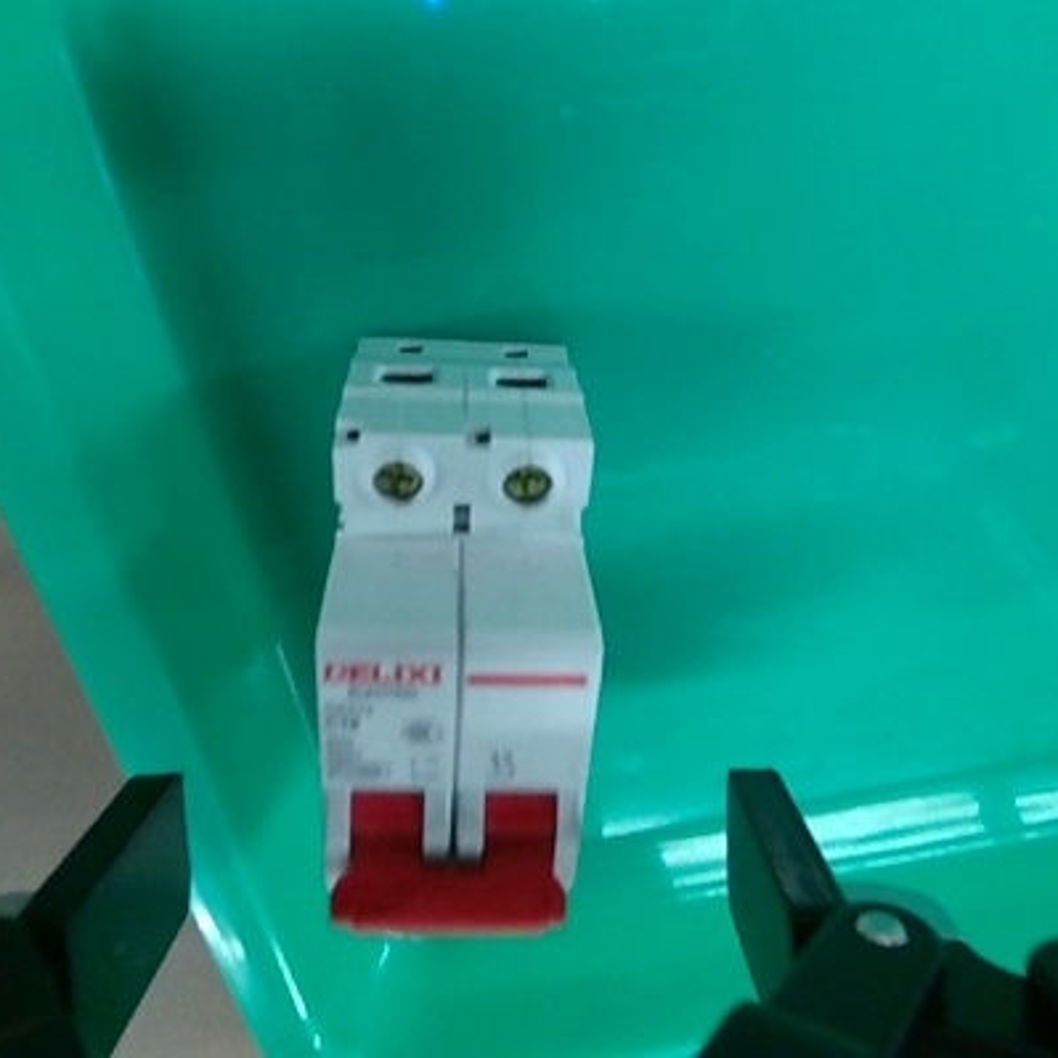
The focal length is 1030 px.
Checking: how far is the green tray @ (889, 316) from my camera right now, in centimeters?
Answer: 18 cm.
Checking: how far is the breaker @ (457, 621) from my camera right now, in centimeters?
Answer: 14 cm.
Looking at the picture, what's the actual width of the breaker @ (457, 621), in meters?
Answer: It measures about 0.04 m.
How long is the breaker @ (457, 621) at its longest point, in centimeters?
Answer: Around 9 cm, longest side.
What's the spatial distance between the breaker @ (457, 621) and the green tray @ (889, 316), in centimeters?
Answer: It's about 10 cm.
